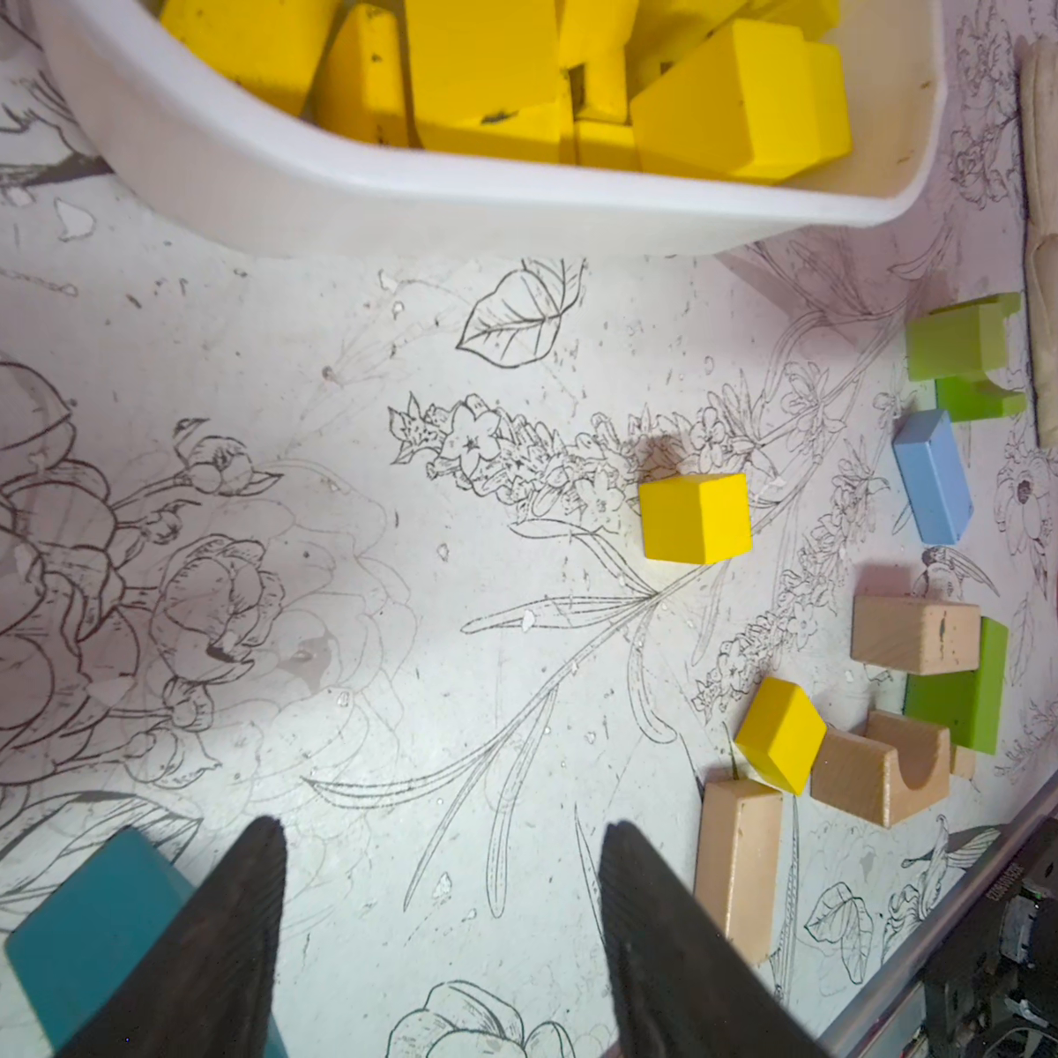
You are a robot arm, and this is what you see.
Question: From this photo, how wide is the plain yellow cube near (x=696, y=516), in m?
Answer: About 0.034 metres, judging by the image.

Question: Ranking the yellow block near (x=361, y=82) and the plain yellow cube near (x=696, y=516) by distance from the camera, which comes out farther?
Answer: Probably the plain yellow cube.

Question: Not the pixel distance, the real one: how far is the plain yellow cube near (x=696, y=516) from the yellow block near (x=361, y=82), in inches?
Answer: Approximately 5.7 inches.

